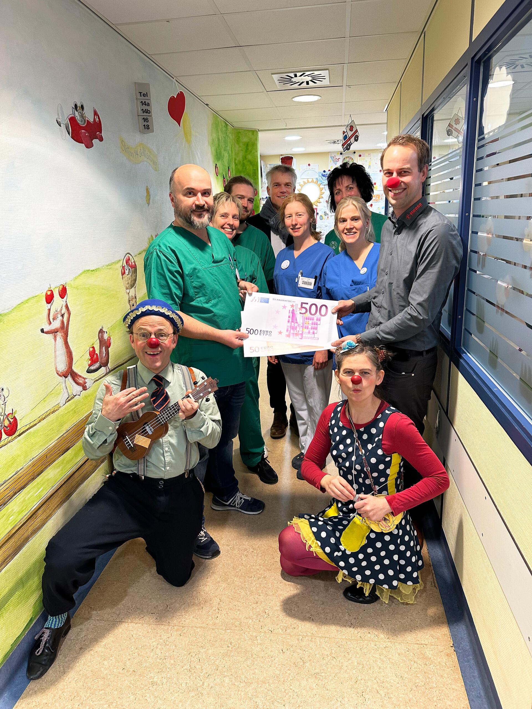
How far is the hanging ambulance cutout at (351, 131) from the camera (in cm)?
443.8
